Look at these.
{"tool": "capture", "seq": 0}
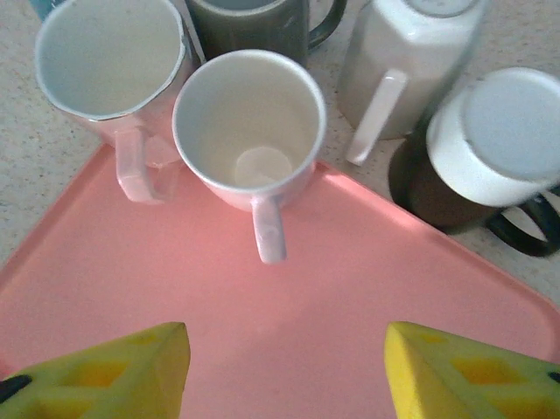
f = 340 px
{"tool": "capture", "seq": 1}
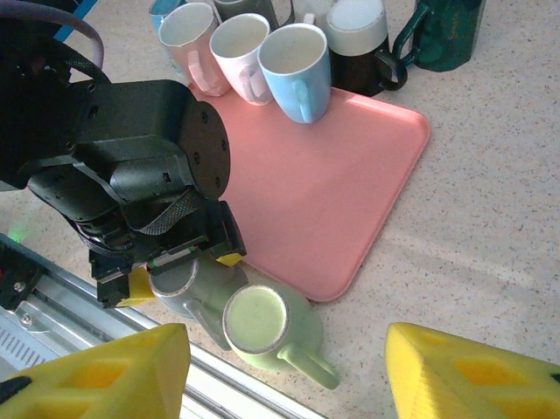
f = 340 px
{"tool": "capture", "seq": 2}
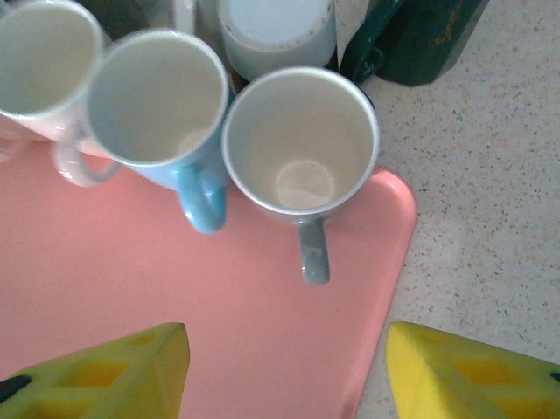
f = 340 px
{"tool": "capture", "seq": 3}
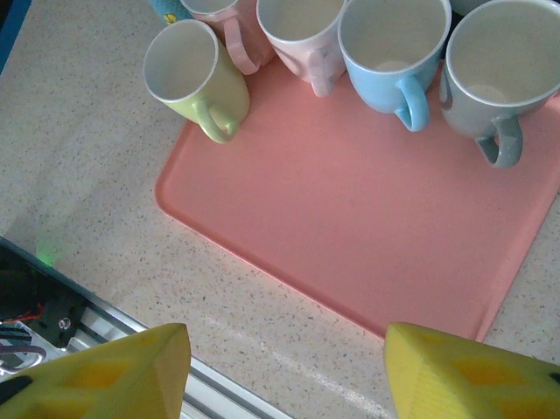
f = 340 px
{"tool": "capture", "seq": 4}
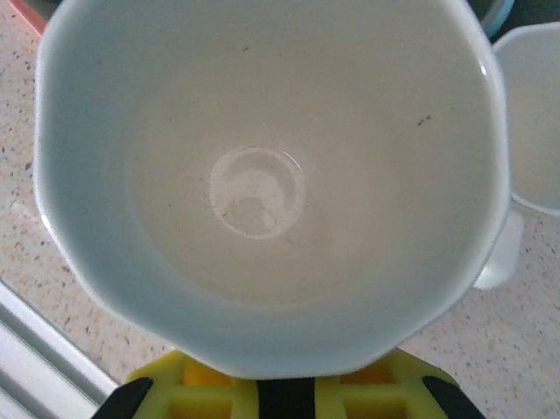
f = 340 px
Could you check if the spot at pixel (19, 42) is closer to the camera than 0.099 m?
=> no
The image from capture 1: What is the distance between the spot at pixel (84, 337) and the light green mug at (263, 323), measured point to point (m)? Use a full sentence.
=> The spot at pixel (84, 337) and the light green mug at (263, 323) sit about 0.29 m from each other.
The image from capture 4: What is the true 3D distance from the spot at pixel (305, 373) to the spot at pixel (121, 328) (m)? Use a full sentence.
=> The 3D distance between the spot at pixel (305, 373) and the spot at pixel (121, 328) comes to 0.21 m.
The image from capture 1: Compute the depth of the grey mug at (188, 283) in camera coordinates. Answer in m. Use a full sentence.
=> Relative to the camera, the grey mug at (188, 283) sits at a depth of 0.31 m.
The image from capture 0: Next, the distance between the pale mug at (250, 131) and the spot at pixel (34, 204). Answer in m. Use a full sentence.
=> As the crow flies, the pale mug at (250, 131) to the spot at pixel (34, 204) is 0.20 m.
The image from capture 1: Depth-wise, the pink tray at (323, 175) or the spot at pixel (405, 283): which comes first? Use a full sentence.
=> Between the pink tray at (323, 175) and the spot at pixel (405, 283), the lens is nearest to the spot at pixel (405, 283).
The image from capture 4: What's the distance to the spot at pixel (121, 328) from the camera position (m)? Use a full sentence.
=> The distance from the camera to the spot at pixel (121, 328) is 0.23 m.
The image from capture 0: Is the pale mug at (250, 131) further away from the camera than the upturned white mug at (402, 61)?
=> yes
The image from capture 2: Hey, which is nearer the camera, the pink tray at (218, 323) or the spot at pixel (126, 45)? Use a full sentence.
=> Of the pink tray at (218, 323) and the spot at pixel (126, 45), nearest the camera position is the spot at pixel (126, 45).
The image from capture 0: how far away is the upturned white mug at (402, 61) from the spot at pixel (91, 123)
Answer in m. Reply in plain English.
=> Straight-line distance, the spot at pixel (91, 123) to the upturned white mug at (402, 61): 0.18 m.
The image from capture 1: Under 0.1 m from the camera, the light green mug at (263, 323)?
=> no
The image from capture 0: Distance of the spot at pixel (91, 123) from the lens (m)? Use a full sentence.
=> The scene depth at the spot at pixel (91, 123) is 0.17 m.
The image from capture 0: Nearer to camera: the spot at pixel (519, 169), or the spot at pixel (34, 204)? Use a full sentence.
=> In the comparison between the spot at pixel (519, 169) and the spot at pixel (34, 204), the closer to the camera is the spot at pixel (519, 169).
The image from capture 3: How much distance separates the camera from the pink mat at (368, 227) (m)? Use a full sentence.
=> Seen from the camera, the pink mat at (368, 227) lies at a depth of 0.34 m.
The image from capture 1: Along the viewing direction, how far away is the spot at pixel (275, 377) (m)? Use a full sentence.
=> The picture puts the spot at pixel (275, 377) at a depth of 0.35 m.
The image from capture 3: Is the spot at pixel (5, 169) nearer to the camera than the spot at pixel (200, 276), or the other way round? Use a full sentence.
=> Between the spot at pixel (200, 276) and the spot at pixel (5, 169), the lens is nearest to the spot at pixel (200, 276).
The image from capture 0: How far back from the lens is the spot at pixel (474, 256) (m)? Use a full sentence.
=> The z-distance from the camera to the spot at pixel (474, 256) is 0.25 m.
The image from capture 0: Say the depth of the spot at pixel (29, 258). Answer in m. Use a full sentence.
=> The distance from the camera to the spot at pixel (29, 258) is 0.27 m.
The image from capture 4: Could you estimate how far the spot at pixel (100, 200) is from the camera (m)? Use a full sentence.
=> The spot at pixel (100, 200) is at a depth of 0.07 m.
